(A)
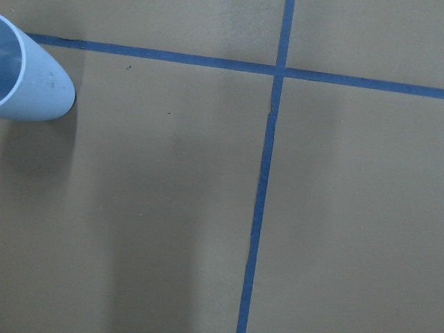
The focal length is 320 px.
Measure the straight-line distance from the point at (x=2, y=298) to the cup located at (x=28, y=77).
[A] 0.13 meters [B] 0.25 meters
[B]

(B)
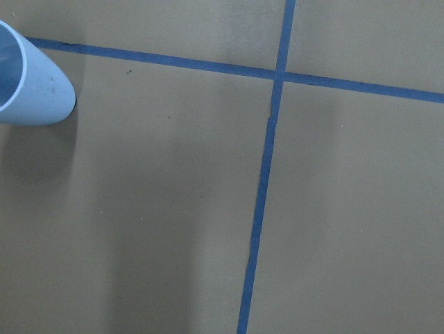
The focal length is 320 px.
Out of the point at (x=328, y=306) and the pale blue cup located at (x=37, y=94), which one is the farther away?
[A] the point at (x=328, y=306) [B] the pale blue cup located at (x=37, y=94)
[A]

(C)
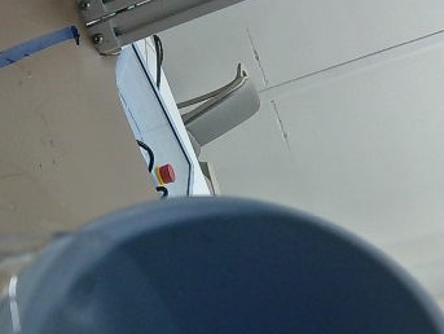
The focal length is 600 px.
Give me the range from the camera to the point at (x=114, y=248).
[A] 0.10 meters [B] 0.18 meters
[B]

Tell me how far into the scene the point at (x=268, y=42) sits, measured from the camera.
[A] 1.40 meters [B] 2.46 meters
[B]

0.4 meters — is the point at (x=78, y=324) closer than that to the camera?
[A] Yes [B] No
[A]

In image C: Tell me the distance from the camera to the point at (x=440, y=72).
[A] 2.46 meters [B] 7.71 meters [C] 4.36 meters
[A]

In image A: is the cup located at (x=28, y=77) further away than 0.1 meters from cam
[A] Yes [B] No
[A]

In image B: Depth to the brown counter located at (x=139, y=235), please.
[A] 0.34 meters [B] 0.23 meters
[A]

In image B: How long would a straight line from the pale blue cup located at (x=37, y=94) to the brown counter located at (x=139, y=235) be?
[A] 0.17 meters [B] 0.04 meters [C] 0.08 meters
[A]

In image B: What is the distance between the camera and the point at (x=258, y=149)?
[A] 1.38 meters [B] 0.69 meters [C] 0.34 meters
[C]

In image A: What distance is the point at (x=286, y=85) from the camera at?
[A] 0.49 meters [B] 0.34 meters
[B]

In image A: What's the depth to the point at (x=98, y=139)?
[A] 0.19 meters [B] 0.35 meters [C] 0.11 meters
[B]

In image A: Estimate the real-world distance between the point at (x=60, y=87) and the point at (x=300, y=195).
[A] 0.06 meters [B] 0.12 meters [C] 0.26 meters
[C]

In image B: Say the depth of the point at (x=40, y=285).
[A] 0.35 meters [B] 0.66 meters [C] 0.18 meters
[A]

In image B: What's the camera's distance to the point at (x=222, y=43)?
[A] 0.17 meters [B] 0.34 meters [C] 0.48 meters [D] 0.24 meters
[B]

